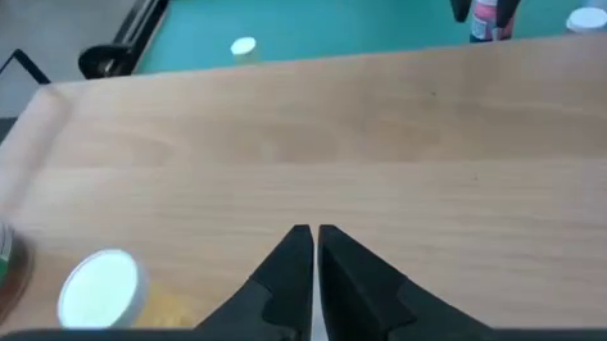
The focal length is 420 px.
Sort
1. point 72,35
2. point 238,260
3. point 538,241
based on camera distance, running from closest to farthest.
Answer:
point 538,241 < point 238,260 < point 72,35

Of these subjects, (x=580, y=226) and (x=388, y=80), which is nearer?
(x=580, y=226)

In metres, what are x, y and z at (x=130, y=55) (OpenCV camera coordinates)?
(-0.232, -0.153, 0.540)

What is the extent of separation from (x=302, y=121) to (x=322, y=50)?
0.27 metres

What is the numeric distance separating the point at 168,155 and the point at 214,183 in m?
0.04

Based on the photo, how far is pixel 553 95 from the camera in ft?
0.66

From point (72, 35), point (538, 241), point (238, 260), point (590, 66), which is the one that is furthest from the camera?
point (72, 35)

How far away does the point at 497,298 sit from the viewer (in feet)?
0.51

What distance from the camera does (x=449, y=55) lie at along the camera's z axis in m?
0.23

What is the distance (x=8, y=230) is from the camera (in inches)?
7.84

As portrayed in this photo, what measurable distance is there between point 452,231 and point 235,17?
0.47 metres

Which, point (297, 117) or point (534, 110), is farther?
point (297, 117)

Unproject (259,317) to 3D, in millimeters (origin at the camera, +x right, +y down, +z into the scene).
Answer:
(-7, 21, 60)

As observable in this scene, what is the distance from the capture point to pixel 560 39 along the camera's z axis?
0.728 ft

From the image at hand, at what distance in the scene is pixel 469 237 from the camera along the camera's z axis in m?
0.17

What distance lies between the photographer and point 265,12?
546 millimetres

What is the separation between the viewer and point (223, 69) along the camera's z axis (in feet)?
0.87

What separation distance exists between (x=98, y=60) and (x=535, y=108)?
1.722 ft

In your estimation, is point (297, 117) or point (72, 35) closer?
point (297, 117)

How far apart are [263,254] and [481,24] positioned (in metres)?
0.34

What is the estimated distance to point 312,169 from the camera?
0.675 feet

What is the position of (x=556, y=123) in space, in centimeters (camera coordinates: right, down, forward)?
(11.3, -2.1, 19.2)
